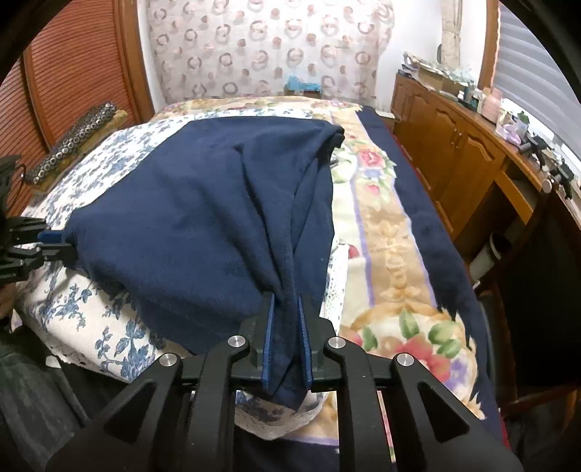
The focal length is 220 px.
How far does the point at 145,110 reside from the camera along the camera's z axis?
117.8cm

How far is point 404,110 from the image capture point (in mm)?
1541

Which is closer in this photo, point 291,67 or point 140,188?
point 140,188

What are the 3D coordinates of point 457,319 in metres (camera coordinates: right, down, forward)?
(0.371, 0.169, 0.353)

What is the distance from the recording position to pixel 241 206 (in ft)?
0.542

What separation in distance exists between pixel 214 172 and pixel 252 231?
9.1 cm

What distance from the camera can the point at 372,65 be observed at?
147.8 cm

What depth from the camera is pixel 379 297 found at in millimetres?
435

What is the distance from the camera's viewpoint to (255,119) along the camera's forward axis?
30.4 centimetres

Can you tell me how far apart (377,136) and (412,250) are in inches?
27.49

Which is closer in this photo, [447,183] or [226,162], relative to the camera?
[226,162]

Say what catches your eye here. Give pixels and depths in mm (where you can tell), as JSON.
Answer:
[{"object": "flowered quilt", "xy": [381, 236], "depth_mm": 538}, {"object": "navy garment", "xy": [200, 218], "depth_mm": 165}, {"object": "blue-flowered bed cover", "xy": [73, 309]}, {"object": "wooden cabinet", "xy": [454, 145], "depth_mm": 951}, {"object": "studded cushion", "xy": [80, 131]}]

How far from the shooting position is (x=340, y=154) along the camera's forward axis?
0.784 meters

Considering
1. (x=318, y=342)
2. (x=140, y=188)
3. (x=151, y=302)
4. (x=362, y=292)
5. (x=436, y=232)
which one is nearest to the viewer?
(x=318, y=342)

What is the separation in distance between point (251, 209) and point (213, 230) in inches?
1.27

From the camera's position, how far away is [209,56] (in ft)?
4.921

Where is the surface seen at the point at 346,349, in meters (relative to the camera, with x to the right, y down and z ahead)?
(0.022, 0.039, 0.072)

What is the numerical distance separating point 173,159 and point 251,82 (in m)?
2.075
